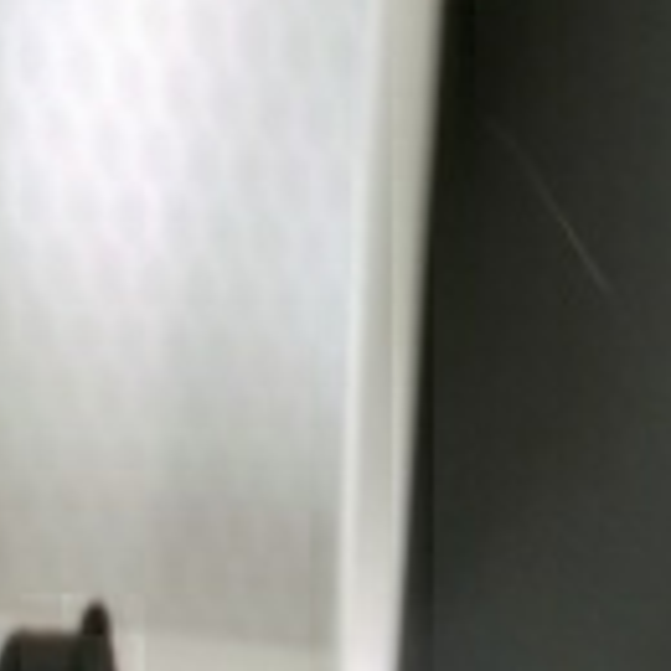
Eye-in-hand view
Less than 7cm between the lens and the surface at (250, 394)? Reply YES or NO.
NO
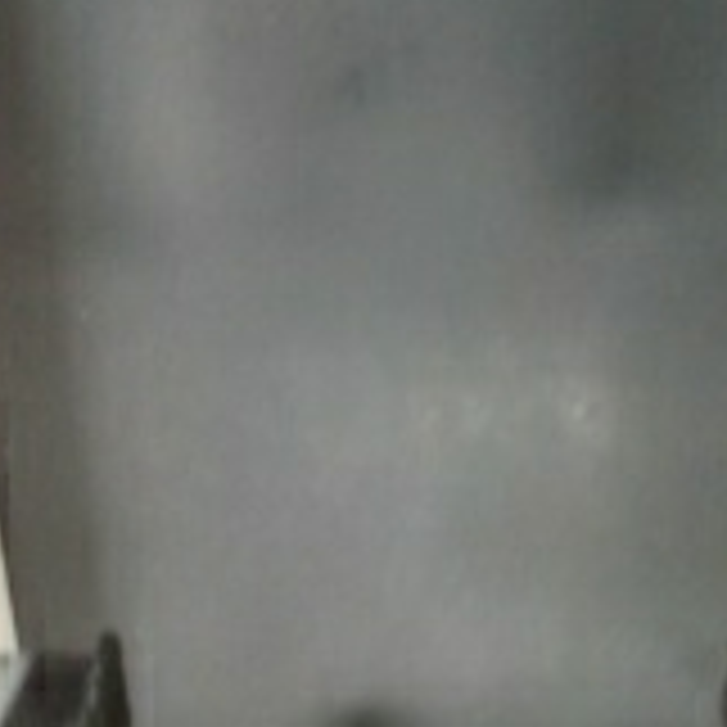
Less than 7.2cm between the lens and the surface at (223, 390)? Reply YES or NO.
NO
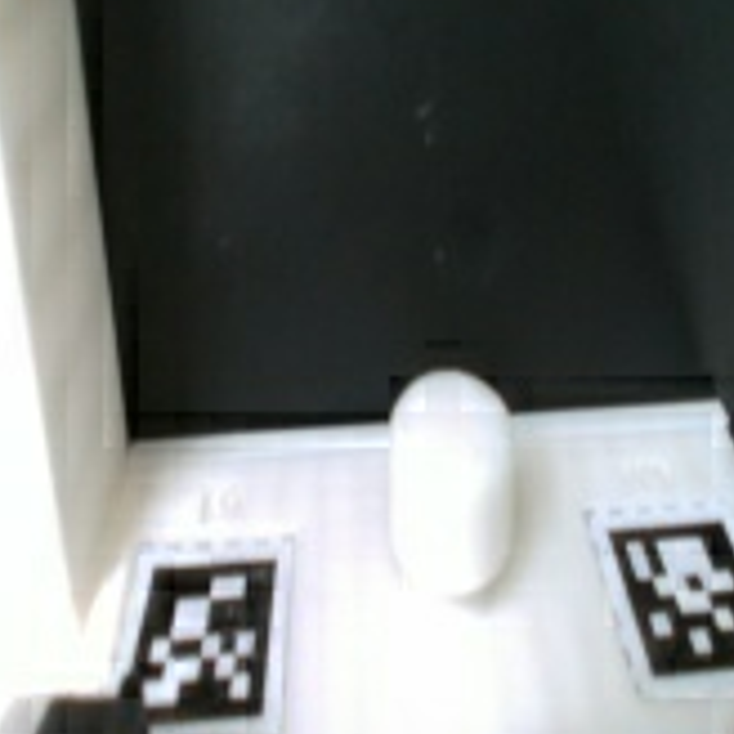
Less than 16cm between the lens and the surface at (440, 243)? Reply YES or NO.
YES
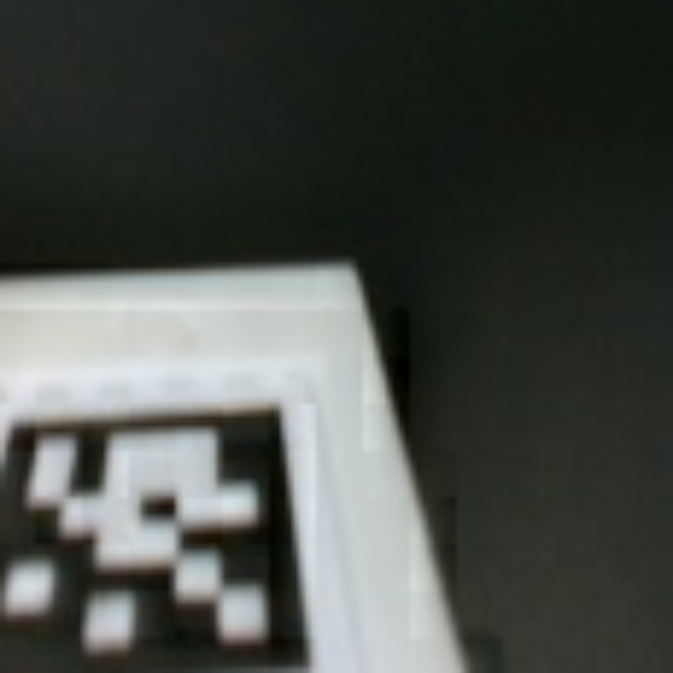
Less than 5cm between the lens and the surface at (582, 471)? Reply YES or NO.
NO
